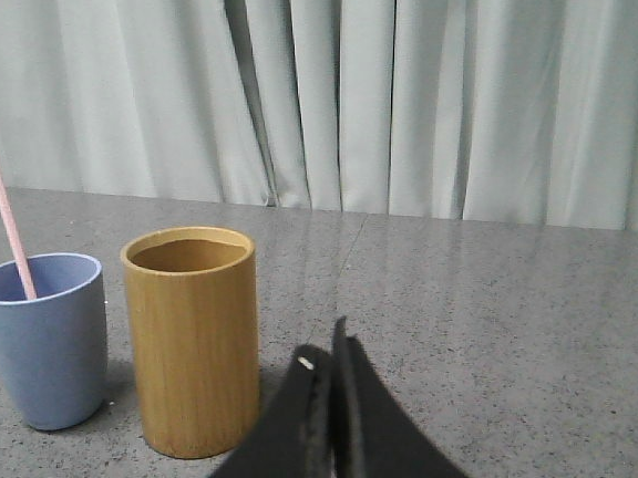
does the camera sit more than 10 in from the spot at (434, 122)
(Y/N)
Y

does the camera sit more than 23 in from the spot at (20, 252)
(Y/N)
N

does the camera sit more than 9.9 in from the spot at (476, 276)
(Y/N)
Y

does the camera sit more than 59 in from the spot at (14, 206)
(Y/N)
N

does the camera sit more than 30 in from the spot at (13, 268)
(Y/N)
N

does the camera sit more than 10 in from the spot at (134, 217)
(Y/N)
Y

